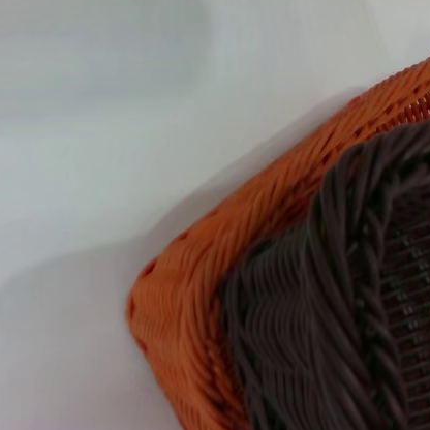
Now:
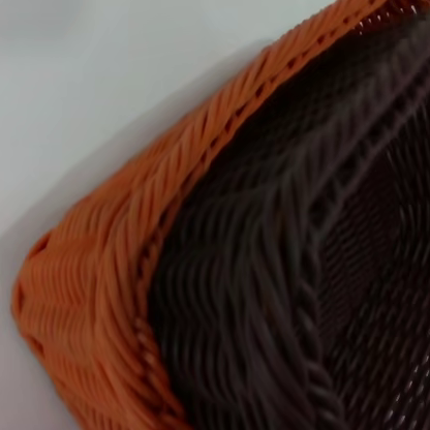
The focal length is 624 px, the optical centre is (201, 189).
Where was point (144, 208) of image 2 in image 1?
[220, 257]
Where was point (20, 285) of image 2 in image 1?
[132, 297]
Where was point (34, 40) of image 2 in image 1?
[155, 107]
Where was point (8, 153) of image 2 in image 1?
[130, 194]
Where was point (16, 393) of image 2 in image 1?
[124, 379]
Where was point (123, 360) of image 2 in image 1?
[196, 368]
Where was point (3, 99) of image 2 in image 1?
[129, 153]
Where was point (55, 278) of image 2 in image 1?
[156, 298]
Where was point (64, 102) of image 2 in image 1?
[175, 154]
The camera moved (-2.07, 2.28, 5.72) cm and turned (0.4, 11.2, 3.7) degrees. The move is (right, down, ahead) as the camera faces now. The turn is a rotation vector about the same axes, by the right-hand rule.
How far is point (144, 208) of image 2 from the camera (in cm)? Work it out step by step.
Same point in image 1: (220, 257)
Lens distortion: small
Corrected for the turn = (220, 257) rotated by (-0.4, -11.2, -3.7) degrees = (102, 265)
Shift in y = 265 - 208 = 57 px
Pixels from centre = 265 - 189 = 76 px
Depth = (focal length · move down - pixels from centre · move ahead) / shift = (624 · 2.28 - 76 · 5.72) / 57 = (1422.72 - 434.72) / 57 = 988 / 57 = 17.3 cm
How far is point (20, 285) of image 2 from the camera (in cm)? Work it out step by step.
Same point in image 1: (132, 297)
Lens distortion: small
Corrected for the turn = (132, 297) rotated by (-0.4, -11.2, -3.7) degrees = (12, 315)
Shift in y = 315 - 285 = 30 px
Pixels from centre = 315 - 189 = 126 px
Depth = (focal length · move down - pixels from centre · move ahead) / shift = (624 · 2.28 - 126 · 5.72) / 30 = (1422.72 - 720.72) / 30 = 702 / 30 = 23.4 cm
